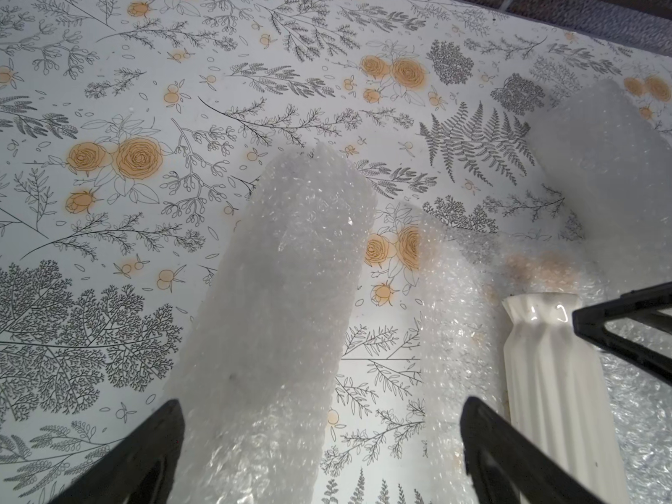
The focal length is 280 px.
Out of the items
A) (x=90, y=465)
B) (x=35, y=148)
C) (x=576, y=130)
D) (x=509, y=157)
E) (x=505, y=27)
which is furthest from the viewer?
(x=505, y=27)

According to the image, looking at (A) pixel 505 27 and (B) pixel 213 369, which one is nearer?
(B) pixel 213 369

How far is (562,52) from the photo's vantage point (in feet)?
1.286

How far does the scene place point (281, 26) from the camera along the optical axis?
30.7 centimetres

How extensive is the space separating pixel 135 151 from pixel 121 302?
12.4 centimetres

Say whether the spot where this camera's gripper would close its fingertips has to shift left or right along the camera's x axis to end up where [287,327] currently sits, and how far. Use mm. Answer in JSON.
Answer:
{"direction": "left", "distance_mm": 21}

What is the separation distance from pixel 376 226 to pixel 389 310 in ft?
0.239

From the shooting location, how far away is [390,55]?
0.329 metres

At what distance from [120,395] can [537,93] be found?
1.687 ft

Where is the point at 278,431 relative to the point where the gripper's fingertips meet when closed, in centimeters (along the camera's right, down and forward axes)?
(-2.3, 3.4, 4.6)

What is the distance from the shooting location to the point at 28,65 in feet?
0.774

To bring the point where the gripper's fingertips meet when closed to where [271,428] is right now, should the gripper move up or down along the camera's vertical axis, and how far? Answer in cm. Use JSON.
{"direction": "down", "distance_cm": 3.2}

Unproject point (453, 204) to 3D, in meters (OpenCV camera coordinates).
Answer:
(0.117, -0.045, 0.293)

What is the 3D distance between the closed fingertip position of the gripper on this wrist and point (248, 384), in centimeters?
6.1

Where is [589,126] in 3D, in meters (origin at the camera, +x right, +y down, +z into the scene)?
(0.237, -0.111, 0.281)

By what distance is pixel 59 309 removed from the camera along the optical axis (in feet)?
0.643

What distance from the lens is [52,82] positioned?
9.33 inches

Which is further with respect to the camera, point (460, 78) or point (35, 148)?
point (460, 78)

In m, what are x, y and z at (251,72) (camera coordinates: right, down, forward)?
(-0.087, -0.172, 0.284)

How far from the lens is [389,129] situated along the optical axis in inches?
11.84

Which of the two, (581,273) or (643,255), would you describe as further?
(581,273)

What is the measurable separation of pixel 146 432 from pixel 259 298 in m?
0.085

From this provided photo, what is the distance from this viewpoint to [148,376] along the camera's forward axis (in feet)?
0.650

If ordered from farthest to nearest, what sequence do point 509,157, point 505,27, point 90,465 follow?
1. point 505,27
2. point 509,157
3. point 90,465

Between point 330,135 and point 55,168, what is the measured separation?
240 mm

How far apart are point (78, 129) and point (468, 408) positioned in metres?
0.333

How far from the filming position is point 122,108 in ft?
0.804
